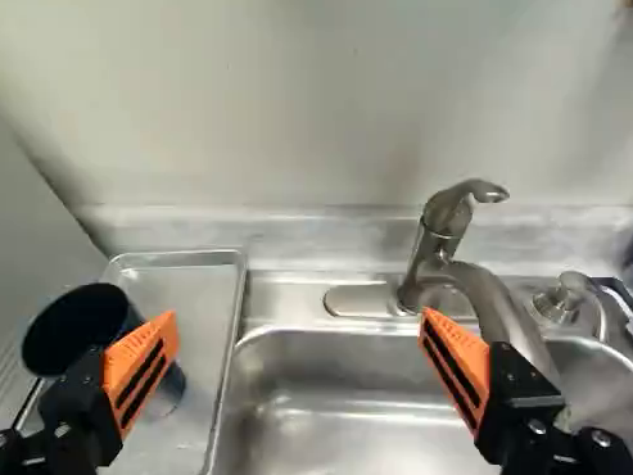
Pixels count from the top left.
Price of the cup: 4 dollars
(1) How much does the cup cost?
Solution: 4 dollars
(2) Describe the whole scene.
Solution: A stainless steel sink with a curved metal faucet sits against a plain pale wall. To its left is a shallow metal tray with a dark cup standing on it. Two orange gripper fingers with black mounts reach in from the bottom of the view.
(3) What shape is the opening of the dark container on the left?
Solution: Its opening is round.
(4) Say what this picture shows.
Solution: A gripper with two orange fingers is held over a metal sink with a faucet, next to a tray with a dark cup on it.
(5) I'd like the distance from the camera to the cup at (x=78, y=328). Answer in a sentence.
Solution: That's 284 mm.
